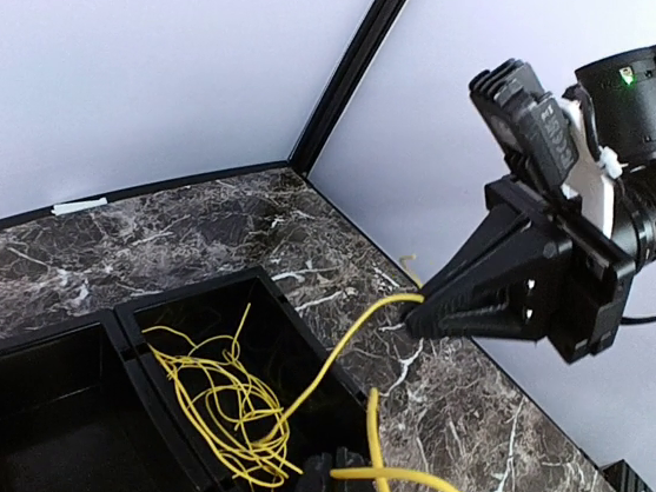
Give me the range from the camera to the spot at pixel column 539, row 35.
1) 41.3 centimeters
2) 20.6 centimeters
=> 1)
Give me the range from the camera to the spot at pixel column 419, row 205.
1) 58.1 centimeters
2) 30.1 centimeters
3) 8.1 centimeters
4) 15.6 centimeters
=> 1)
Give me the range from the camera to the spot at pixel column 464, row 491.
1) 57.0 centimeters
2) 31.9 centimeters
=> 2)
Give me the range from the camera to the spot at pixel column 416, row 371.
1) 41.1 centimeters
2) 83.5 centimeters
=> 1)
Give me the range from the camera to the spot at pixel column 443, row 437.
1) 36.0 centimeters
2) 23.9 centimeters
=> 1)
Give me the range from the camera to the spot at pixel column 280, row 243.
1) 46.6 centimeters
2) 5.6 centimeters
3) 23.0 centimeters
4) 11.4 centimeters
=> 1)
